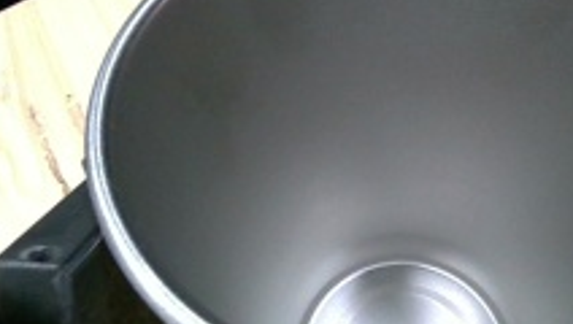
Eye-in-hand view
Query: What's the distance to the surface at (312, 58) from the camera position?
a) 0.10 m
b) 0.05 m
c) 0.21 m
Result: a)
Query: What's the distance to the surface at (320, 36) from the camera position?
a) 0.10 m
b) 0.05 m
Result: a)
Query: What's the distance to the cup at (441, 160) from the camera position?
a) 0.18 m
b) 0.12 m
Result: b)
